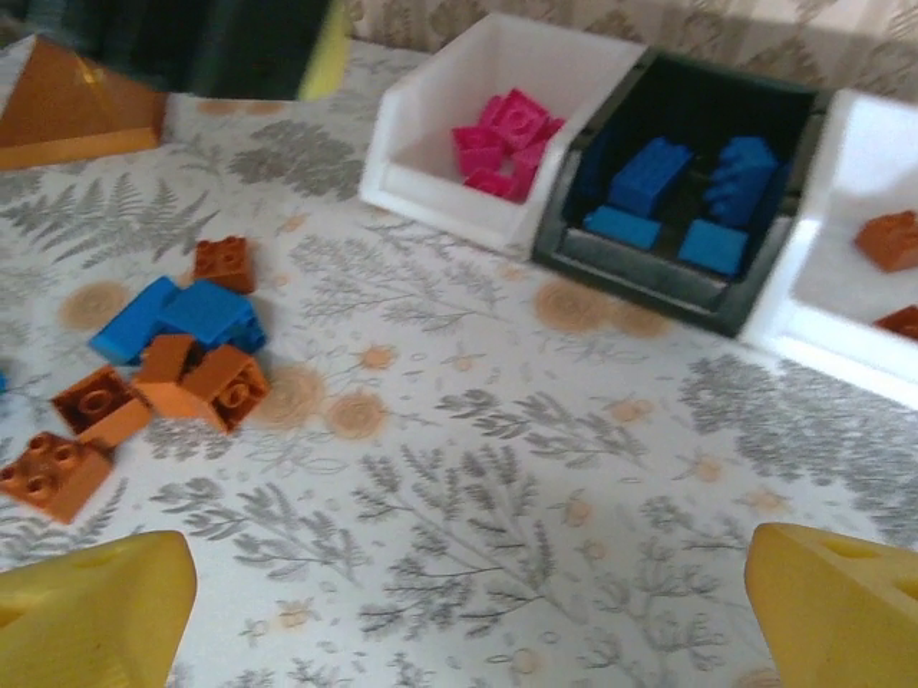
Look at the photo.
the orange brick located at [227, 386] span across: 3.6 centimeters
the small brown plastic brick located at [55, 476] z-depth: 25.0 centimeters
